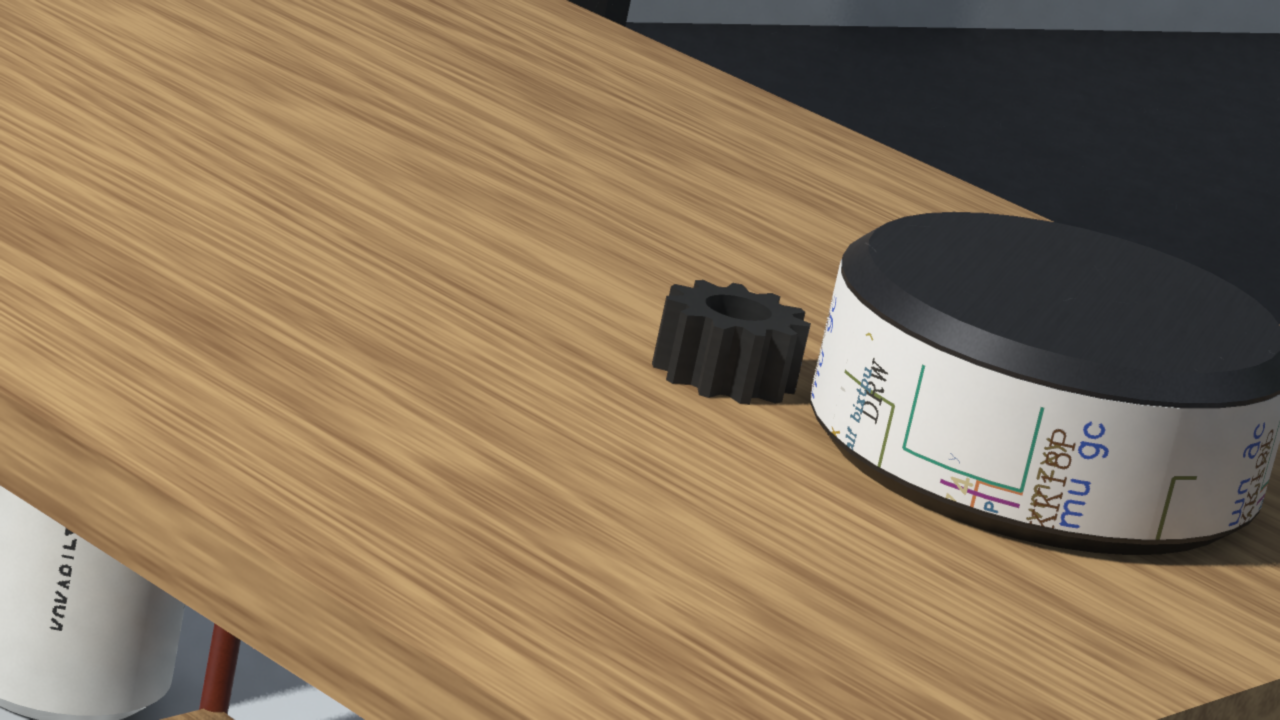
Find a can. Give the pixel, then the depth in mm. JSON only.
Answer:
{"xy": [1051, 383], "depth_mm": 663}

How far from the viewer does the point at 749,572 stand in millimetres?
639

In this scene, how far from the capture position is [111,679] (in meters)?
1.08

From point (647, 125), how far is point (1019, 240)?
163mm

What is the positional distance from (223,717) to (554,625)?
1.579 feet

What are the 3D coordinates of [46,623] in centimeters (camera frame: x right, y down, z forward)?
(-16.4, 7.3, 106.6)

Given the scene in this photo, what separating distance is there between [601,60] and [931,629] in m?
0.30

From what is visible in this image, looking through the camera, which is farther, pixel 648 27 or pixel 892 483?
pixel 648 27

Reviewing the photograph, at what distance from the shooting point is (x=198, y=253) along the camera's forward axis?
73.0 centimetres

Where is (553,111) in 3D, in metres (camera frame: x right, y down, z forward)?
(-0.019, -0.055, 0.862)

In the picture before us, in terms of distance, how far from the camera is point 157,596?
1076mm

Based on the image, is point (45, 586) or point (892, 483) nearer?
point (892, 483)

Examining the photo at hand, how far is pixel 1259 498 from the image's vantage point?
0.70 m

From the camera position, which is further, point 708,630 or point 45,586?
point 45,586

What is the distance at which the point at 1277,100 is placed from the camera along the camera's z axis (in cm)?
550.5

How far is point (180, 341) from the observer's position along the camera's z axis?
0.69 m

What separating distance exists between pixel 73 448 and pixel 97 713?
45.4cm

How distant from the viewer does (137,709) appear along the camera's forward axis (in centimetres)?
108.8
